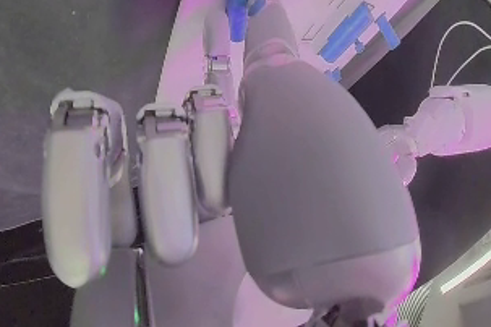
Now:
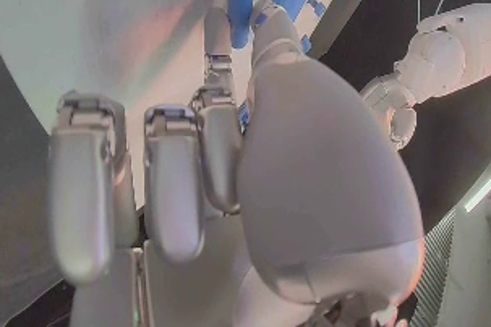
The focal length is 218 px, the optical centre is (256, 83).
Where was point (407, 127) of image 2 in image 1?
[408, 171]
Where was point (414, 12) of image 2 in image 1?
[428, 79]
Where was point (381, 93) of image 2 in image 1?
[390, 138]
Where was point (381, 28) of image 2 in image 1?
[396, 87]
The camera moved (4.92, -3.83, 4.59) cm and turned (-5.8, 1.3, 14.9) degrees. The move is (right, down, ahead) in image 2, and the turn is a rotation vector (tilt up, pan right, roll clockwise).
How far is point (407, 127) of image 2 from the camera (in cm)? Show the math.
Match in image 1: (408, 171)
Lens distortion: too large to triangulate
Depth by eye ≈ 30.4 cm
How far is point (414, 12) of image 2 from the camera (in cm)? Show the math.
Match in image 1: (428, 79)
Lens distortion: too large to triangulate
Depth by eye ≈ 58.9 cm
